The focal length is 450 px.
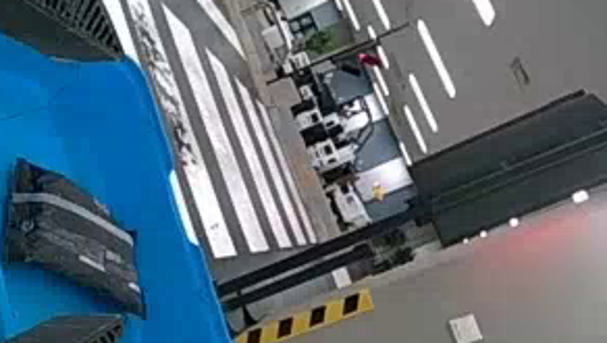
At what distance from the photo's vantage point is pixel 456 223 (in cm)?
169.0

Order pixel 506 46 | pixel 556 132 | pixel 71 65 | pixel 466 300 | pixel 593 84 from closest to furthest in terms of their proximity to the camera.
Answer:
pixel 71 65 < pixel 556 132 < pixel 466 300 < pixel 593 84 < pixel 506 46

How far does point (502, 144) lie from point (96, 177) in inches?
61.69

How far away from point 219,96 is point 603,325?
3.48 meters

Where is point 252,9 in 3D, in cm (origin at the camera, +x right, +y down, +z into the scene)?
(-91.6, -288.7, 808.9)

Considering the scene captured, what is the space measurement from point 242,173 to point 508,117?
9.834ft

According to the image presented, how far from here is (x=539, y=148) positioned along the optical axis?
5.356ft

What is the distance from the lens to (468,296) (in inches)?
89.04

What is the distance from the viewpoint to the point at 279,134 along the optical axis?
719.8 cm

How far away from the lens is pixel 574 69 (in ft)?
11.10

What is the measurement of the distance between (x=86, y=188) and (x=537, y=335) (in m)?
2.34

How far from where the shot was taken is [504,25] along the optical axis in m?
4.26

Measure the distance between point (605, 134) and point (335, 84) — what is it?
8046 mm

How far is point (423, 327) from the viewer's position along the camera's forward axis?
2280 millimetres

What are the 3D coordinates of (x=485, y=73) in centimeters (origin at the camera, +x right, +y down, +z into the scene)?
(204.3, -110.0, 518.5)

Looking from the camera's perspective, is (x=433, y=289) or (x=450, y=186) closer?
(x=450, y=186)

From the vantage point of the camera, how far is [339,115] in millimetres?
9536

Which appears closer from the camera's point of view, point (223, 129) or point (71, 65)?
point (71, 65)

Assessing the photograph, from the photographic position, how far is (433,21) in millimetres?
6179

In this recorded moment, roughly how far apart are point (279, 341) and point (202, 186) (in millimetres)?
1116

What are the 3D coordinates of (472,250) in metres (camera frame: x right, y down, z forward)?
(0.868, 0.408, 2.336)

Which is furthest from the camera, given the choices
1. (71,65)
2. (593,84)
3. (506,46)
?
(506,46)

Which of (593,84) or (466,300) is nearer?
(466,300)
